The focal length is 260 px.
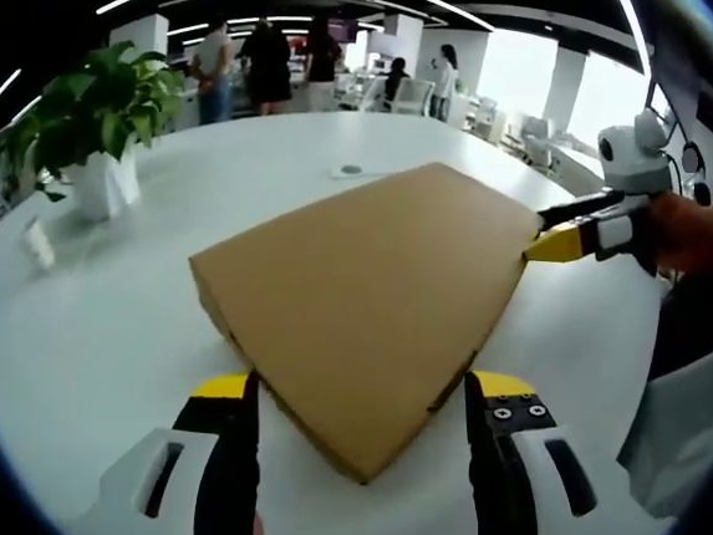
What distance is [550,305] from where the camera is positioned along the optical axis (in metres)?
0.27

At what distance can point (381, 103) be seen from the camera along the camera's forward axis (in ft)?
8.45

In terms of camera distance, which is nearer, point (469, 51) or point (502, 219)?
point (502, 219)

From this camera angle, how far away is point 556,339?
23.1 centimetres

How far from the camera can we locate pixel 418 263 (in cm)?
15.5

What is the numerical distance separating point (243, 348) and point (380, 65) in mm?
4250

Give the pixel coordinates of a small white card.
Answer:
(40,244)

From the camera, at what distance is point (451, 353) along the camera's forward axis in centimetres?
11.2

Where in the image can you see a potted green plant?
(95, 118)

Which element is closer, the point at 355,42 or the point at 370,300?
the point at 370,300

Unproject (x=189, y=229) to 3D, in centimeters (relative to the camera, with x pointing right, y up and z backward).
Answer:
(-22.9, 5.0, -30.8)

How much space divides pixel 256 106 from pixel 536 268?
2754mm

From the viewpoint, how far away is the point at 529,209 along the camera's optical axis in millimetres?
241

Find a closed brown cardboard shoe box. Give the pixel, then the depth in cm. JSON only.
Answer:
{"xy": [368, 293], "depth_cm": 13.5}

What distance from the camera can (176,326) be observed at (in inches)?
8.06

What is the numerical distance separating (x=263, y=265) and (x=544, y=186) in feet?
2.61

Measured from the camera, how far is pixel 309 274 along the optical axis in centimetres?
14.0

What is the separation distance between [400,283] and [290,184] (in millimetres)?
337

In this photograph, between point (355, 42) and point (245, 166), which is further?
point (355, 42)

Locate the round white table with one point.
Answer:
(107, 336)

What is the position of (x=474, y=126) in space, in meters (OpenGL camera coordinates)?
(2.114, 2.534, -3.914)
